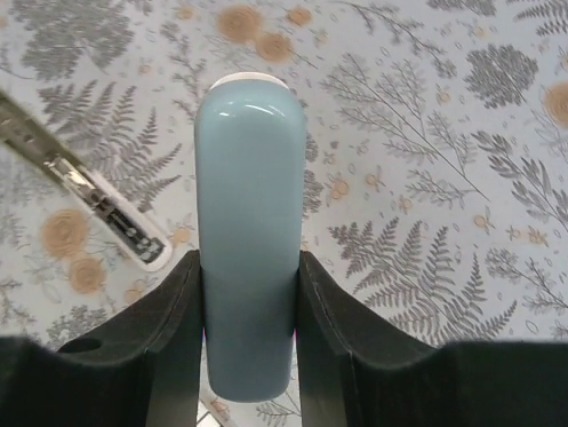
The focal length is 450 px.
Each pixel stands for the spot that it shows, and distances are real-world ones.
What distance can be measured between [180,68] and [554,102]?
0.32m

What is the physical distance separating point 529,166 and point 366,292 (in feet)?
0.54

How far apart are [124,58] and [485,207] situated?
33.1cm

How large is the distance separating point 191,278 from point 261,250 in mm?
20

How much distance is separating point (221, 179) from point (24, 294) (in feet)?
1.01

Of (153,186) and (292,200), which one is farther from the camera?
(153,186)

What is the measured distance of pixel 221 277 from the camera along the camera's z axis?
123 mm

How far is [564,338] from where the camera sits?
332mm

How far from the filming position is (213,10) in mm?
405

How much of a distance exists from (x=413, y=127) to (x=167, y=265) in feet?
0.75

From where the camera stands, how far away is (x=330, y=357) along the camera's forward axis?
64mm

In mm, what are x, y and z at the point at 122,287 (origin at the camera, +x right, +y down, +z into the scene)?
(-126, 58, 344)

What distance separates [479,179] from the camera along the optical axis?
363mm

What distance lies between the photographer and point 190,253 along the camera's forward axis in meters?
0.14

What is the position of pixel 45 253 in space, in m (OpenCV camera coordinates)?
(-0.193, 0.032, 0.351)

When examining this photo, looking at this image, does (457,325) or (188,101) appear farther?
(188,101)

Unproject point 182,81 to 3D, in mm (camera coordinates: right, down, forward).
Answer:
(-90, -116, 387)

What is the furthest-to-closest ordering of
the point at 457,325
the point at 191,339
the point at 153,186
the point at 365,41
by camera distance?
the point at 365,41, the point at 153,186, the point at 457,325, the point at 191,339

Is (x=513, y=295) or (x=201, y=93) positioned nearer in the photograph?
(x=513, y=295)

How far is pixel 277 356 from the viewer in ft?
0.45

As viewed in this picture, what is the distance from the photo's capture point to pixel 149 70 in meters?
0.39

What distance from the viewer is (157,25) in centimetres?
40.2

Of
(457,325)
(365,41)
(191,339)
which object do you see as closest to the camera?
(191,339)
